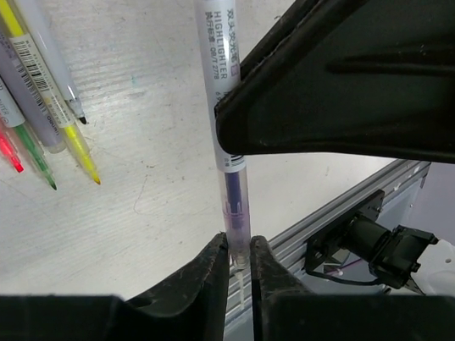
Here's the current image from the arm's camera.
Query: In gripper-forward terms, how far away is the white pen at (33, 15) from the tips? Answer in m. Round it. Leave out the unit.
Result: 0.09
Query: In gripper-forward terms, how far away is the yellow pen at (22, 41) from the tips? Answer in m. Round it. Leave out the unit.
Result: 0.08
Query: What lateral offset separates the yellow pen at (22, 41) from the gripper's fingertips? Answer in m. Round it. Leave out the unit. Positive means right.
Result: -0.11
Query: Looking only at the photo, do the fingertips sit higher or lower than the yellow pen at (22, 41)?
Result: lower
